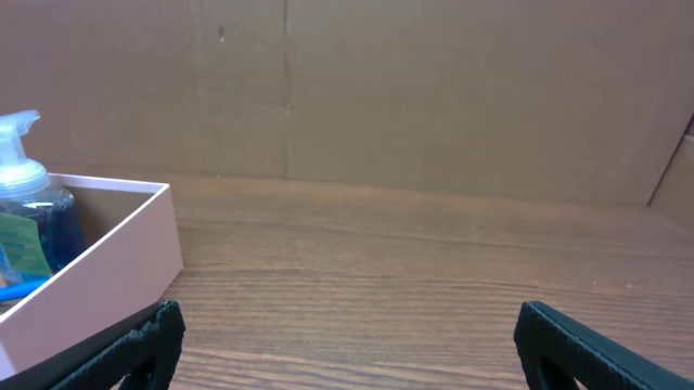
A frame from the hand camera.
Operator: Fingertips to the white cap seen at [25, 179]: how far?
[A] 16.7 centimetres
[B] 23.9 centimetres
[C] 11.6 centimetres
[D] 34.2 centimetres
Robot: [D] 34.2 centimetres
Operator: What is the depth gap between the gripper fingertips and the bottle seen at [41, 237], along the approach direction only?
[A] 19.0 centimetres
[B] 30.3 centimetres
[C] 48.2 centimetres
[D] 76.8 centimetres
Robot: [A] 19.0 centimetres
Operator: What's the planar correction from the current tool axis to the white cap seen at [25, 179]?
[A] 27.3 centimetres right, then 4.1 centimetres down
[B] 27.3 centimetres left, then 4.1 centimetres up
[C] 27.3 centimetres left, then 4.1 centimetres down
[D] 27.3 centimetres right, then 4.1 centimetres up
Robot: [C] 27.3 centimetres left, then 4.1 centimetres down
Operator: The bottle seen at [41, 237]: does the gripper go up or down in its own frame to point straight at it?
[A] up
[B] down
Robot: [B] down
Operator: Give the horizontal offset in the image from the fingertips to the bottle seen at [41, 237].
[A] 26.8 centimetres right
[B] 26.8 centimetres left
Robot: [B] 26.8 centimetres left
